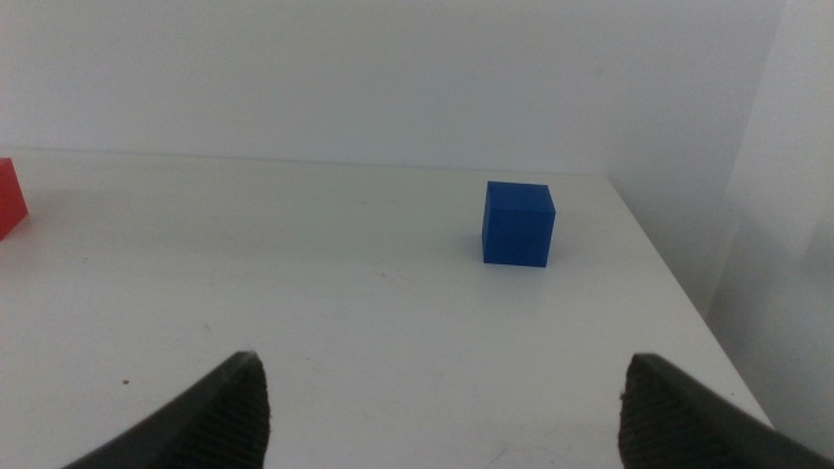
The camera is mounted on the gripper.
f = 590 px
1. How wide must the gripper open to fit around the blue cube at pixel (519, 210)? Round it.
It measures about 5 cm.
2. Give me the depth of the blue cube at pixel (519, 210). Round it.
Looks like 45 cm.
